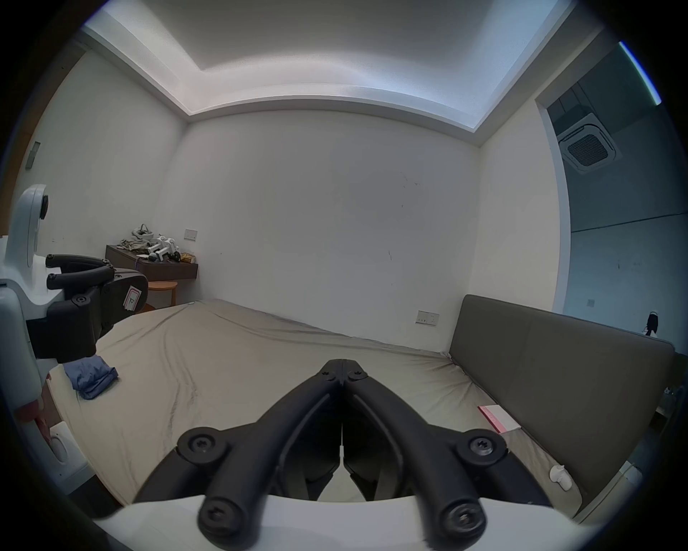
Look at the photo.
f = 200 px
(1) Estimate depth: the spot at pixel 225,201.
Solution: 1.5 m
(2) please estimate depth for the spot at pixel 354,141
Solution: 1.4 m
(3) Distance between the spot at pixel 225,201 and the spot at pixel 329,137 please
Solution: 1.1 m
(4) Looking at this photo, what's the depth of the spot at pixel 455,380?
Solution: 1.0 m
